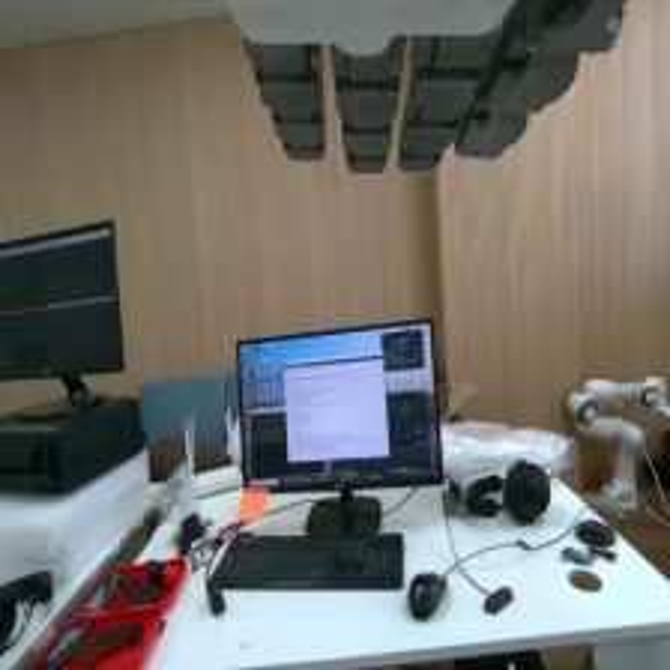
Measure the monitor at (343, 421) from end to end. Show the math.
Actual span: about 52.8 cm
Opposite edges: (243, 429), (437, 415)
Span in the image = sqrt((437 - 243)^2 + (429 - 415)^2) = 195 px
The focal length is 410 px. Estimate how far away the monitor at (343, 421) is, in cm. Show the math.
Distance from the camera = focal length * actual span / span in the image = 410 * 52.8 / 195 = 111.0 cm
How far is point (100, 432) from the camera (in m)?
1.171
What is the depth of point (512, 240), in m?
2.565
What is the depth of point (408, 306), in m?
2.833
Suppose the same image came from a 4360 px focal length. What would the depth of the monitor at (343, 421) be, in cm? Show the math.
Distance from the camera = focal length * actual span / span in the image = 4360 * 52.8 / 195 = 1180.6 cm
